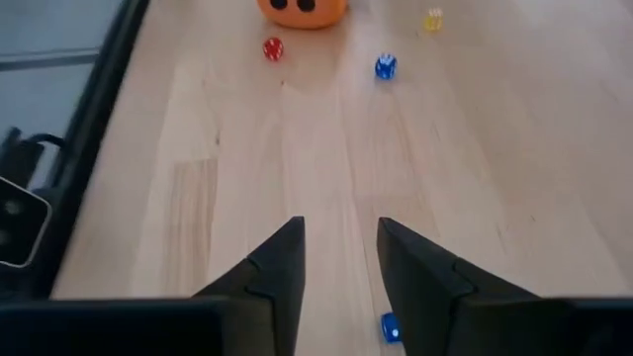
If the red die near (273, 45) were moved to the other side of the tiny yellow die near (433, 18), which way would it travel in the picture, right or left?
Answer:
right
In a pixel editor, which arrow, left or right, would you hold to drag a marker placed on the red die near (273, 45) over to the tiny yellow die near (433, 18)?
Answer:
right
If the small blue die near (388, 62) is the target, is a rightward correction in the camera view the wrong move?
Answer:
no
